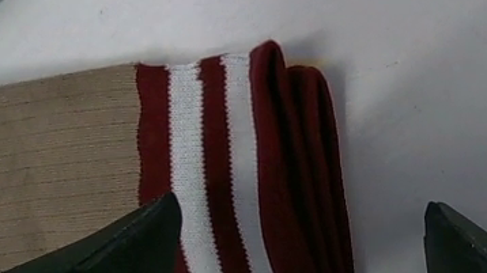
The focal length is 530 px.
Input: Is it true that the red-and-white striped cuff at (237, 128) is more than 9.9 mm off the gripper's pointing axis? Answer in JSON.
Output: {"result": true}
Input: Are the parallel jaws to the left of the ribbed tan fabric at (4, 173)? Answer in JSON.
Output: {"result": false}
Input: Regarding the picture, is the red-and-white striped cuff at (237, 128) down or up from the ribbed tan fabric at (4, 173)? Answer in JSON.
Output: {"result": "up"}
